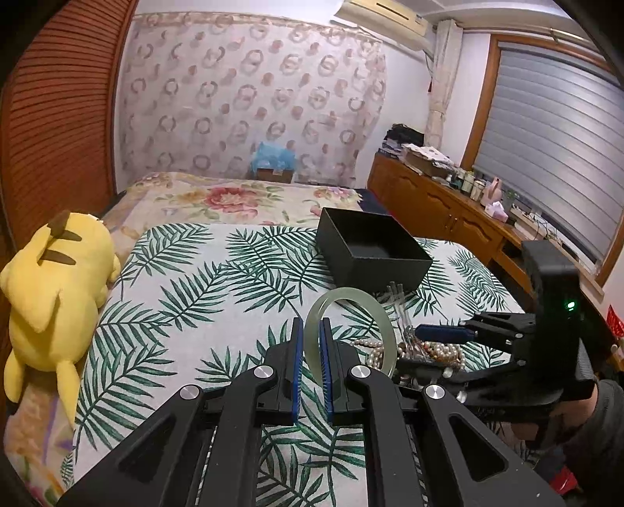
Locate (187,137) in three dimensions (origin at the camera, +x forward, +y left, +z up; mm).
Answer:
(1579, 1028, 1058)

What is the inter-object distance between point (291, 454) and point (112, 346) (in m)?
0.19

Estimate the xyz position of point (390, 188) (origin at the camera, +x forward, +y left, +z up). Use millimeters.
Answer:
(1995, -707, 688)

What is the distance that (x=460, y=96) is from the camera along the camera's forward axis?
4.810 feet

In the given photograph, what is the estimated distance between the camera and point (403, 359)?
0.18 m

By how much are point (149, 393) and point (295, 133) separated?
6.986 ft

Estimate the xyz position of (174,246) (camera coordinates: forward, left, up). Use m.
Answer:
(0.297, 0.193, 0.026)

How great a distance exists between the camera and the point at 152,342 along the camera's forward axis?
18.1 centimetres

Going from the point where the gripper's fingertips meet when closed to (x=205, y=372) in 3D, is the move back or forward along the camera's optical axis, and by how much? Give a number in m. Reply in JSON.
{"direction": "forward", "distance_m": 0.046}

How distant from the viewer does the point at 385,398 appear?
2.50 inches

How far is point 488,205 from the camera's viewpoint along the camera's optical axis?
3.935 feet

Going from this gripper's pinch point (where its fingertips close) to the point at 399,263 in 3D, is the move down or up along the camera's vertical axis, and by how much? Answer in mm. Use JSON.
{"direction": "up", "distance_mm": 38}

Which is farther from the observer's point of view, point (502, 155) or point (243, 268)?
point (502, 155)

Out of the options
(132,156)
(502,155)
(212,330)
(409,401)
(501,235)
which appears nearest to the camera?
(409,401)

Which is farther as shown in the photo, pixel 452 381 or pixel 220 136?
pixel 220 136

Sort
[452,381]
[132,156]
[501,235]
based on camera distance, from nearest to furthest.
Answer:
[452,381], [501,235], [132,156]

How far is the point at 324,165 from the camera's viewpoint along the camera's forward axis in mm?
2089

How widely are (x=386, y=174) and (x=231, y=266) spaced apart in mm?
2085

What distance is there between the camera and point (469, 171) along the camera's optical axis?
1566mm

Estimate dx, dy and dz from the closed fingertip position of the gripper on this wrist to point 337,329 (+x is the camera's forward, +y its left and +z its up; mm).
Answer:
(118, -28, -33)

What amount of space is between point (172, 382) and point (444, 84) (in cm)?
257.2

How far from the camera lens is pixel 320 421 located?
0.538 feet

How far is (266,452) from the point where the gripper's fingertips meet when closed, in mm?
108

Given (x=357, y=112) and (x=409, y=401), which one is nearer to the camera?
(x=409, y=401)

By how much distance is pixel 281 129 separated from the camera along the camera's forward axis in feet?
5.96

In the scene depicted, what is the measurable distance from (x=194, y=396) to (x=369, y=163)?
97.36 inches

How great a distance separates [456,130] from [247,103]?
5.995 feet
